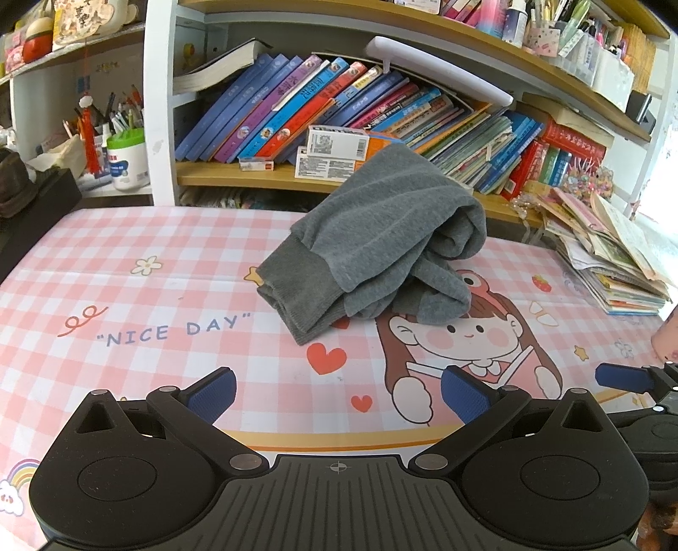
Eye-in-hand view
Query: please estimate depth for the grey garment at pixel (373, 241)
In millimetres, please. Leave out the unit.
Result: 240
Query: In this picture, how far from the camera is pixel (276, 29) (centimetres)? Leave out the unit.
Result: 46.4
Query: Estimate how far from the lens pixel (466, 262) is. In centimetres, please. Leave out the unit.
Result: 42.0
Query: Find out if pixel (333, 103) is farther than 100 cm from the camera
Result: no
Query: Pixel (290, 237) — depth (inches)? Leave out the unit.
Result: 11.8
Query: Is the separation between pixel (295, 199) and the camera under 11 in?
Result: no
